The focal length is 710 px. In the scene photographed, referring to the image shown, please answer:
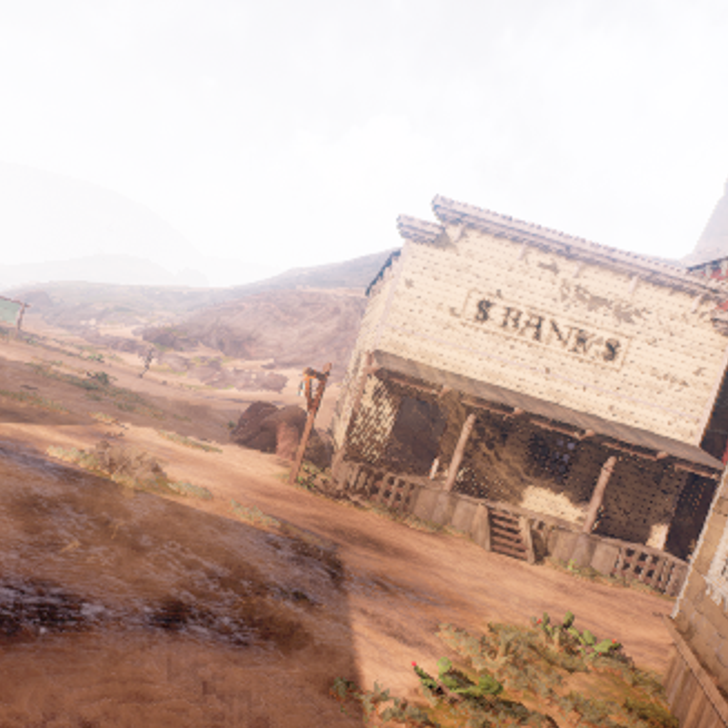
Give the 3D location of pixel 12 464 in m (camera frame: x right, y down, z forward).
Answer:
(-5.81, 1.67, 11.07)

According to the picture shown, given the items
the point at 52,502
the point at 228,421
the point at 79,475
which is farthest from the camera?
the point at 228,421

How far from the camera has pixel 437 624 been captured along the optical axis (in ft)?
32.6

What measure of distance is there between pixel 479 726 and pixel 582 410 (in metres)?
16.1

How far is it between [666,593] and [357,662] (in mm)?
15361

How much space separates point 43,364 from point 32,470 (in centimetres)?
2146

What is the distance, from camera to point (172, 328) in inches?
2371

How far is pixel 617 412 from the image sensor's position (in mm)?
22068

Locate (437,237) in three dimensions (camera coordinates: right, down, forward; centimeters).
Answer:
(203, -358, 2173)

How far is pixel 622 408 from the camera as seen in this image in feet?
72.4

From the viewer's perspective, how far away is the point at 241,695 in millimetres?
5952

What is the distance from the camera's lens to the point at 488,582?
46.4ft

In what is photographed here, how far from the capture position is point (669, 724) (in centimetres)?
890

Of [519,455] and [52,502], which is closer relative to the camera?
[52,502]

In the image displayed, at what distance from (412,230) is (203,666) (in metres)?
16.8

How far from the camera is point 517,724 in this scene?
289 inches

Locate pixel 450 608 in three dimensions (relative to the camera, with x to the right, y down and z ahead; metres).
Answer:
(1.35, 3.95, 11.23)

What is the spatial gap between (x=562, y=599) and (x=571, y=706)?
22.9 feet

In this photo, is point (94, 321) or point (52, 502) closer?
point (52, 502)

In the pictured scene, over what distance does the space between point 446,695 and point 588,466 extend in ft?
51.6

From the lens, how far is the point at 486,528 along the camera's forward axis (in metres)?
18.5

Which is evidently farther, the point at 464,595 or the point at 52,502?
the point at 464,595

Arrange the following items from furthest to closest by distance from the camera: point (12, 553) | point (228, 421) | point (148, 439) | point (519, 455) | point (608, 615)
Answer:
point (228, 421) → point (519, 455) → point (148, 439) → point (608, 615) → point (12, 553)
